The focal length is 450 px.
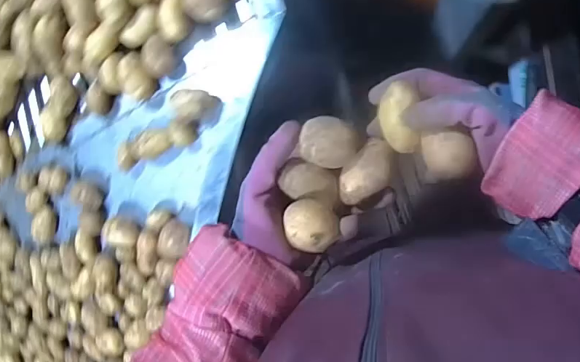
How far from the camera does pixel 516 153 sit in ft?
1.002

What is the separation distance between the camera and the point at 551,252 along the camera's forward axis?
29.6 centimetres

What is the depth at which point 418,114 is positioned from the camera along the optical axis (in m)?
0.337

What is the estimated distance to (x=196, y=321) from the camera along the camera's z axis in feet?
1.091

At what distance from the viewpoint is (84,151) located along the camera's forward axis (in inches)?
21.43

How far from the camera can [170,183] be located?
53.1 cm

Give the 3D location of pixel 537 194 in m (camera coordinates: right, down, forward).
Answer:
(0.183, 0.010, 0.297)

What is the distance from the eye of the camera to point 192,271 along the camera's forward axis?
0.350 m

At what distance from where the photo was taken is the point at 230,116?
44.6cm

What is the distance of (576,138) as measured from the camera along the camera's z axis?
0.901 feet

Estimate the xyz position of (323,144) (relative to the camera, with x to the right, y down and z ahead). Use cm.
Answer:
(2.6, -2.9, 35.4)

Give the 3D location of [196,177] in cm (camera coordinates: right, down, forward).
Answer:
(-11.1, -0.5, 51.8)
